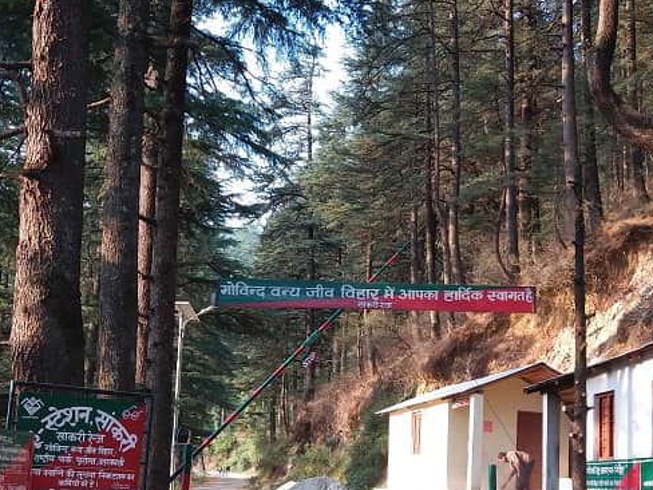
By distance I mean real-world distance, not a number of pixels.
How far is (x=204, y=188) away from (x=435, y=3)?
70.7 feet

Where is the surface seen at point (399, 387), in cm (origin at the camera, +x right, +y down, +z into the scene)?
(327, 639, 4208)

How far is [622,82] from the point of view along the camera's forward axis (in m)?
29.5

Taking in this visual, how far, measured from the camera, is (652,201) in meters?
26.6

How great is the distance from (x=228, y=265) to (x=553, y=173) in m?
12.1

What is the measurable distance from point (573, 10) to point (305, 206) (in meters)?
34.3

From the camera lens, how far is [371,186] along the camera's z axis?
44.0 meters

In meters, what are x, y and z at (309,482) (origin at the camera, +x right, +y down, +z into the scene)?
(-0.76, 10.67, 42.05)

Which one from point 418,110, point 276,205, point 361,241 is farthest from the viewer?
point 361,241

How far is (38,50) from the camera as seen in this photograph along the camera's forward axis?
10.6m

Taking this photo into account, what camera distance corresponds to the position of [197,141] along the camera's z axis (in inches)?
668

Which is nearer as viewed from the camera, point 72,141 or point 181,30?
point 72,141

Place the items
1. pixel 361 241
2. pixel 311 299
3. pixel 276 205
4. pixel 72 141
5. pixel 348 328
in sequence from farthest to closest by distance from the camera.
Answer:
pixel 348 328 → pixel 361 241 → pixel 276 205 → pixel 311 299 → pixel 72 141

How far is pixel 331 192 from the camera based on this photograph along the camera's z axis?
4695 cm

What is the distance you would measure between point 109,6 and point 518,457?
15.6 meters

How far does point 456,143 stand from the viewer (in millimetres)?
35792

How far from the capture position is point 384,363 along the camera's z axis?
47.1m

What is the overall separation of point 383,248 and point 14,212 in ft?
130

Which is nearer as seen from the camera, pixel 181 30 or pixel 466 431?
pixel 181 30

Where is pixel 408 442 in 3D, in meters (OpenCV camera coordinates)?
(2.74, 6.57, 31.11)

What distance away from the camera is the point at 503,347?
32.6 m

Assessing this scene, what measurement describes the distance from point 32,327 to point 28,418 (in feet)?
3.61

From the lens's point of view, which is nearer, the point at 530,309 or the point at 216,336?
the point at 530,309
